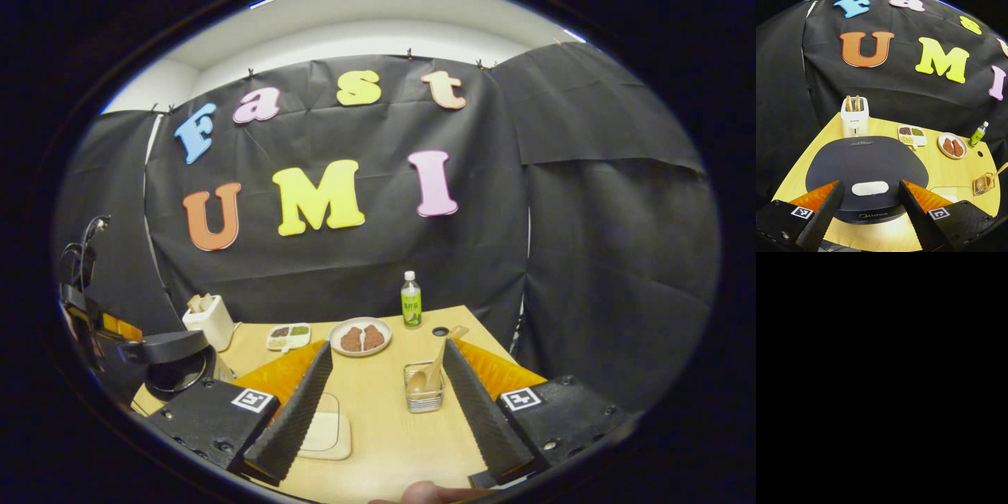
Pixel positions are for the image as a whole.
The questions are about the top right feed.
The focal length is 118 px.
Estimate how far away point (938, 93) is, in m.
0.607
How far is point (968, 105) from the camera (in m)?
0.585
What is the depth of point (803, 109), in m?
0.688
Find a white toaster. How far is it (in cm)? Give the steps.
Location: (854, 121)
Endpoints: (840, 117), (869, 115)
Span in pixels = sqrt((869 - 840)^2 + (117 - 115)^2) = 29 px
True span ≈ 11.0 cm
Depth = focal length * true span / span in pixels = 118 * 11.0 / 29 = 44.8 cm
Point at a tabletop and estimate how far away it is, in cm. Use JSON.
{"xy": [954, 171], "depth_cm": 41.5}
